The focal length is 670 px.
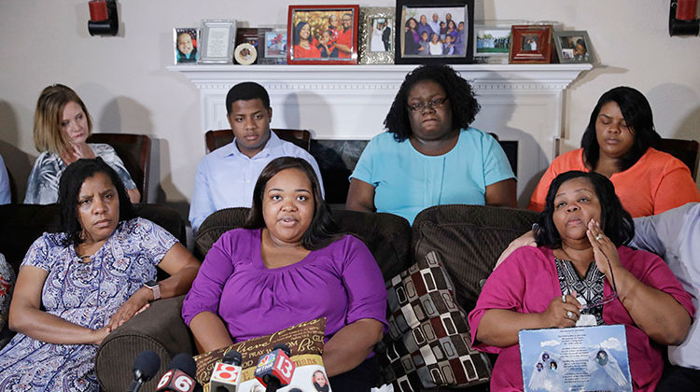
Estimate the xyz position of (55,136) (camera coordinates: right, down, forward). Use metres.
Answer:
(-1.45, -0.29, 3.32)

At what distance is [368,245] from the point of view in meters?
2.28

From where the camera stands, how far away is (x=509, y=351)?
6.29 ft

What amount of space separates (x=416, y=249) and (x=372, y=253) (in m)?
0.15

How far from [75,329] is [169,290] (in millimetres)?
307

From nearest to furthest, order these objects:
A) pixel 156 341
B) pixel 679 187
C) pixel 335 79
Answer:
1. pixel 156 341
2. pixel 679 187
3. pixel 335 79

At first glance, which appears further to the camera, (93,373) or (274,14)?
(274,14)

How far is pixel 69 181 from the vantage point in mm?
2229

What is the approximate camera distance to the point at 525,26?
3691mm

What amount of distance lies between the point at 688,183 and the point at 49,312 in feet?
7.91

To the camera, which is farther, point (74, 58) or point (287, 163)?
point (74, 58)

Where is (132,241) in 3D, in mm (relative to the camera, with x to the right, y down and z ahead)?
(-741, 154, 2291)

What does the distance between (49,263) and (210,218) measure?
21.7 inches

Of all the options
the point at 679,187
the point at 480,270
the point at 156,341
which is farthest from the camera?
the point at 679,187

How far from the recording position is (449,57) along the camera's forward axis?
373cm

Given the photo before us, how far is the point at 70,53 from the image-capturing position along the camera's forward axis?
411cm

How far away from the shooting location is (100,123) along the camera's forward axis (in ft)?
13.6

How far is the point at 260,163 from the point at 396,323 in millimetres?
1332

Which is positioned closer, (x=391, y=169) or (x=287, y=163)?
(x=287, y=163)

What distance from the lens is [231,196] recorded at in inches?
126

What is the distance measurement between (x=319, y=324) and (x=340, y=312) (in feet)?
0.77

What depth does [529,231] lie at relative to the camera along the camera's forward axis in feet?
7.38

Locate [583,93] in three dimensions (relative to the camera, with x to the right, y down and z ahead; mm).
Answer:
(1336, -584, 3852)
